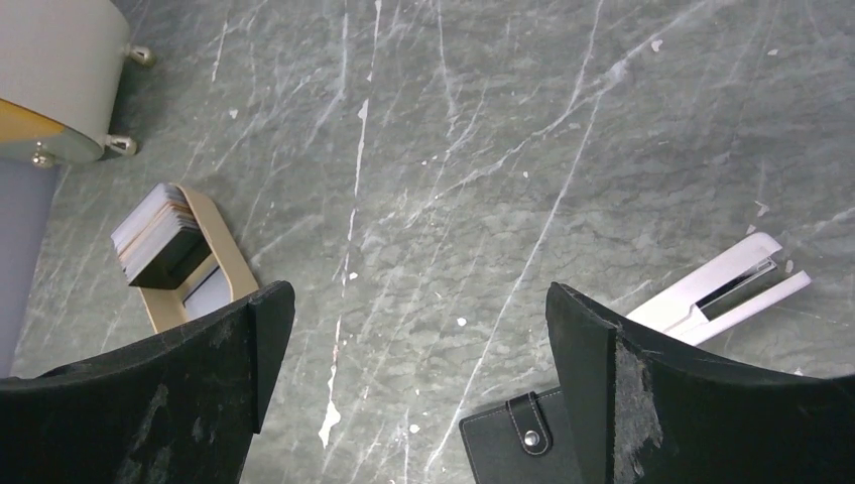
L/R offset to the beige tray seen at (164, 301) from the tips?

For the beige tray seen at (164, 301): 281 millimetres left.

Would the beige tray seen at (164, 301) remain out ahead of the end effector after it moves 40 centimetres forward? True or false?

false

